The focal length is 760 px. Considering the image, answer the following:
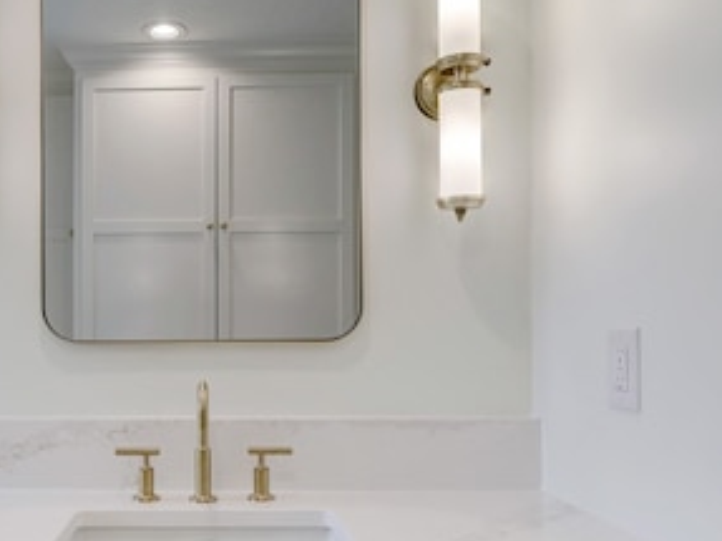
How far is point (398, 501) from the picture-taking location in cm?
134

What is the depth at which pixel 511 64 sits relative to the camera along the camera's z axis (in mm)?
1530

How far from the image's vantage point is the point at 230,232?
4.55 ft

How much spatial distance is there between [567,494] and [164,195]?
34.5 inches

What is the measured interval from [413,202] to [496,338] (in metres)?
0.30

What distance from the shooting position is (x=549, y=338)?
4.72ft

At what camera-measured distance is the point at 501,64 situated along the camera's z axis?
1528 millimetres

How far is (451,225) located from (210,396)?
549 mm

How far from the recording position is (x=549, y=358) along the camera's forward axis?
4.73ft

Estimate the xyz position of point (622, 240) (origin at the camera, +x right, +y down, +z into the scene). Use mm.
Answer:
(362, -39, 1210)

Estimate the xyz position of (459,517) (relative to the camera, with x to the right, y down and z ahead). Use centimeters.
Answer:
(15, 39, 124)

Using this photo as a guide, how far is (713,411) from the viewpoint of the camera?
992 millimetres

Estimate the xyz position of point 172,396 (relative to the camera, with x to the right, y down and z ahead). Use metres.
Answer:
(-0.35, 0.23, 1.36)

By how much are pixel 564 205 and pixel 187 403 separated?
0.74 metres

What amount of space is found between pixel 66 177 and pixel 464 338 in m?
0.80

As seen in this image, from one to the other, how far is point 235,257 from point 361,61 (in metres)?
0.43

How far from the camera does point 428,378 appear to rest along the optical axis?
1460 mm

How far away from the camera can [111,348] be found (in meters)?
1.35

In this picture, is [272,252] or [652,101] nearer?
[652,101]

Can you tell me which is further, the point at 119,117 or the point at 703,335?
the point at 119,117

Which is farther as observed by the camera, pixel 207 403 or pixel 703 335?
pixel 207 403
